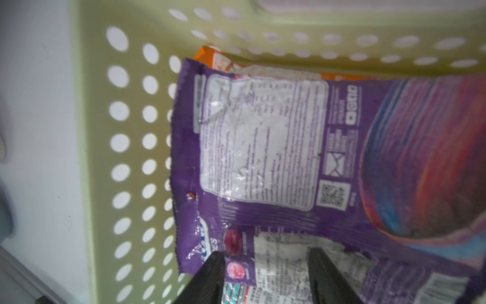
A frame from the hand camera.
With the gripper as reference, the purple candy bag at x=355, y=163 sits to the right.
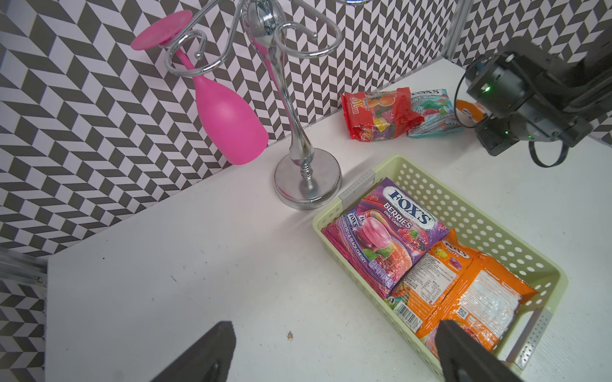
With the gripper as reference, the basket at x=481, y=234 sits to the right.
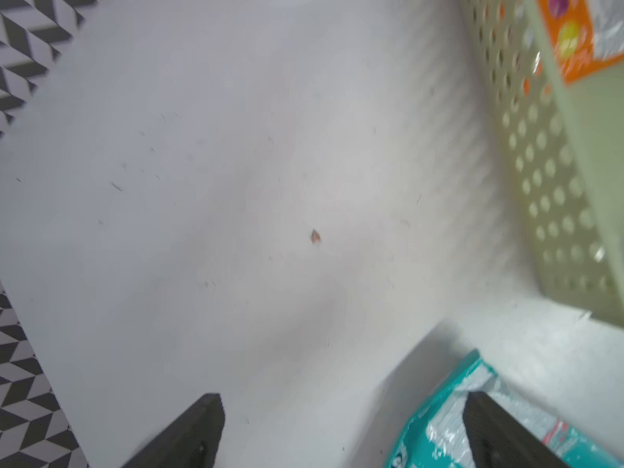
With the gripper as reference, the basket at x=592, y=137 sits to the right.
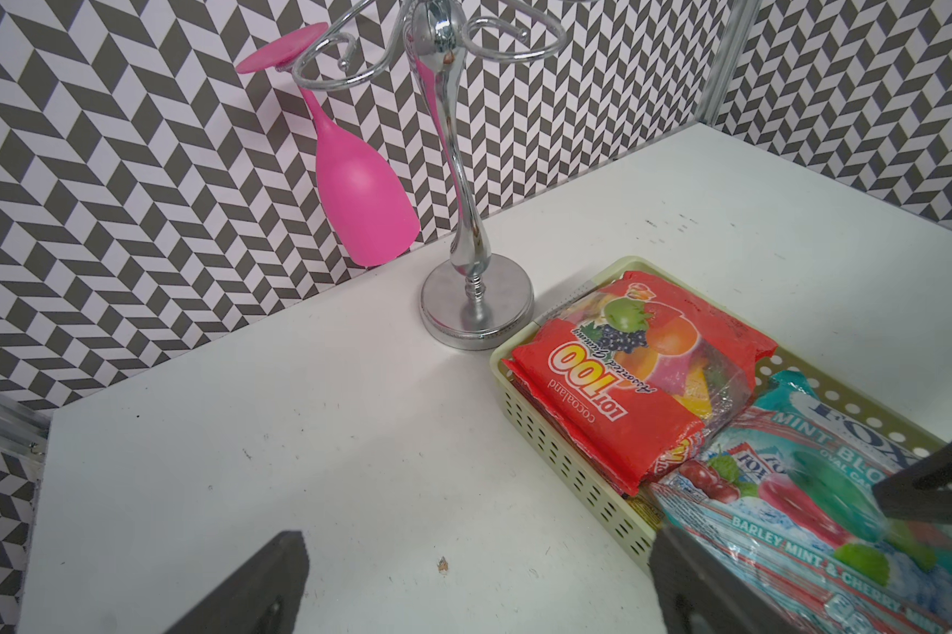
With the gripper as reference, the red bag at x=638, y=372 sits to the right.
